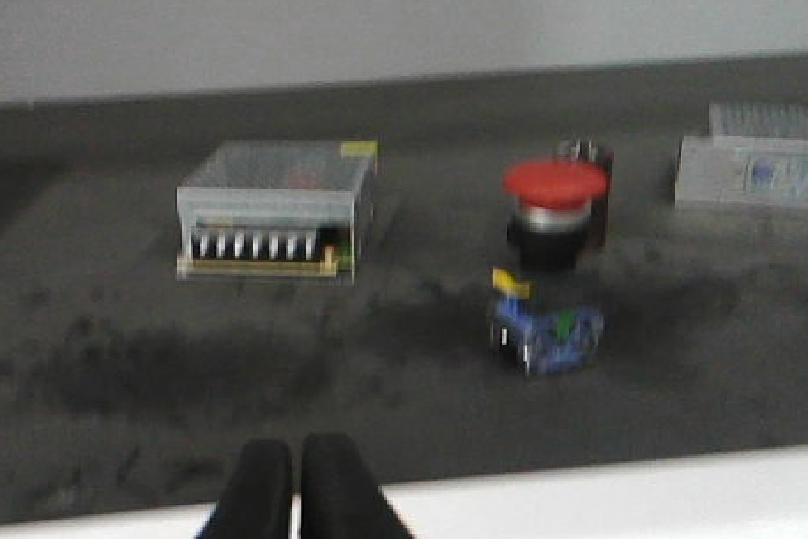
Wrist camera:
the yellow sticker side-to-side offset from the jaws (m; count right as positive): +0.04
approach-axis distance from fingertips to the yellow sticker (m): 0.43
